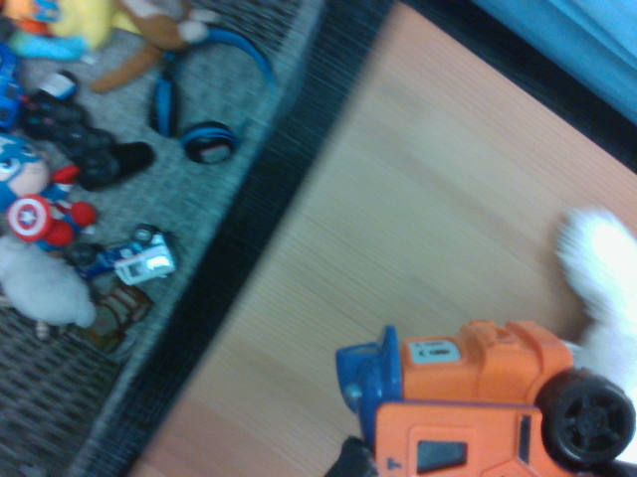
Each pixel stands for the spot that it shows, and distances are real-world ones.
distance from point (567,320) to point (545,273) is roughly 26 millimeters
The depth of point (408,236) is 307 millimeters.
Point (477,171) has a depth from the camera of 308 millimeters.
